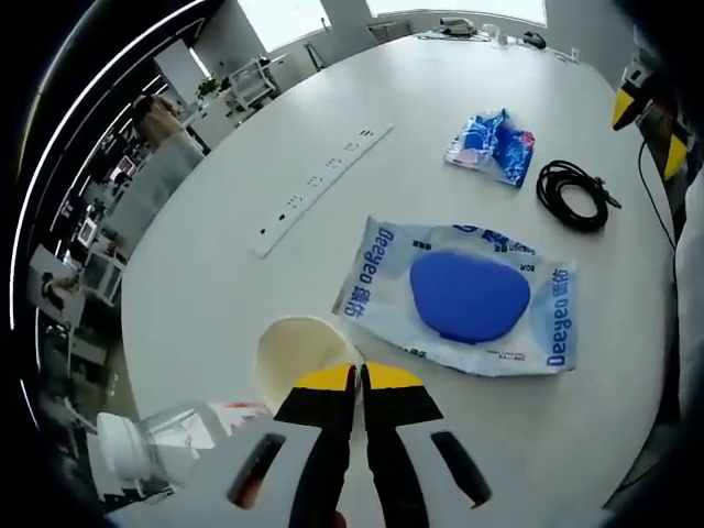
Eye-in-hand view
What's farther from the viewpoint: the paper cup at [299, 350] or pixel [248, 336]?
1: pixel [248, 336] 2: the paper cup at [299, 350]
1: pixel [248, 336]
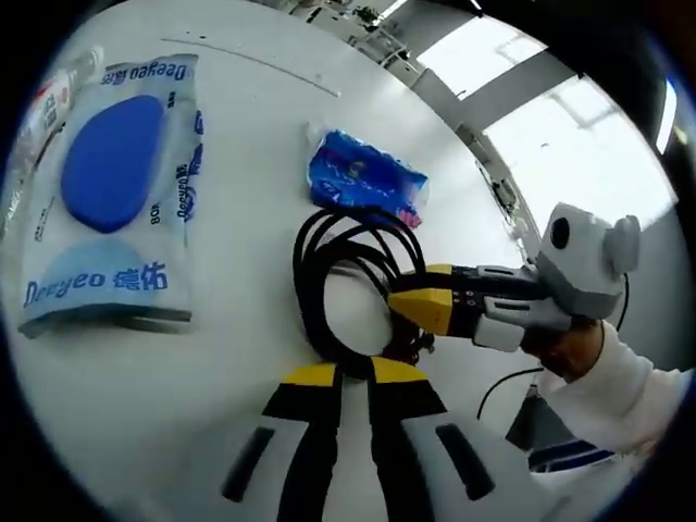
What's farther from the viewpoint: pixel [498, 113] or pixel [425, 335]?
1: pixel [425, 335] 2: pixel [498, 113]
2: pixel [498, 113]
